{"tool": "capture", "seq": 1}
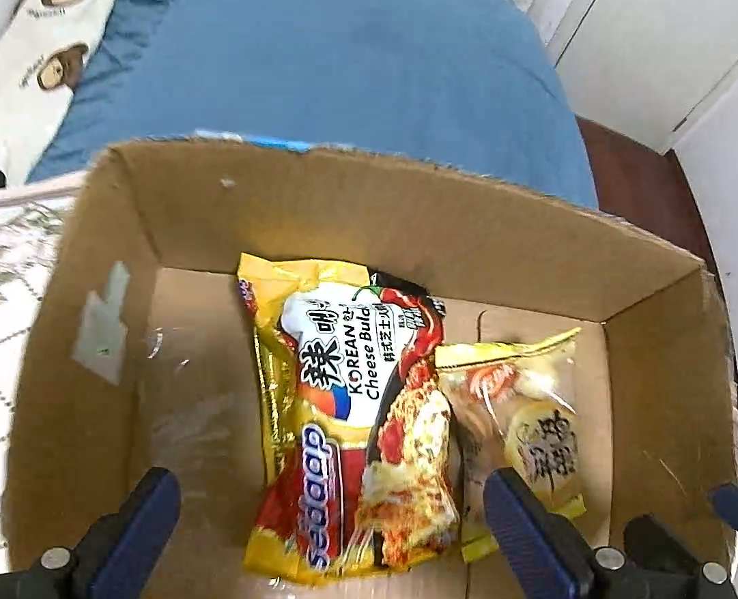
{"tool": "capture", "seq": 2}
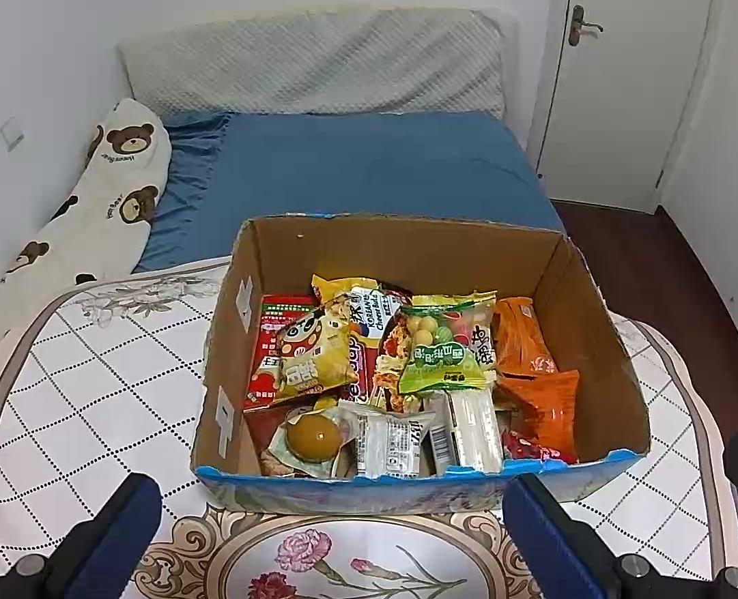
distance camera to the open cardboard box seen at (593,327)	36.2 centimeters.
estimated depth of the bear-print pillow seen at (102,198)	104.8 centimeters.
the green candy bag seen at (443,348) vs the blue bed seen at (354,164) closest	The green candy bag.
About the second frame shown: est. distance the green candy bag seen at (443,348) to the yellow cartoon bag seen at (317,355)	10.7 centimeters.
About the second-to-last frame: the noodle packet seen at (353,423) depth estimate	18.5 centimeters.
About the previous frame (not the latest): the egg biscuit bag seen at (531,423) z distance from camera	19.9 centimeters.
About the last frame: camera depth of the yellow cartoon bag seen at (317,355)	34.1 centimeters.
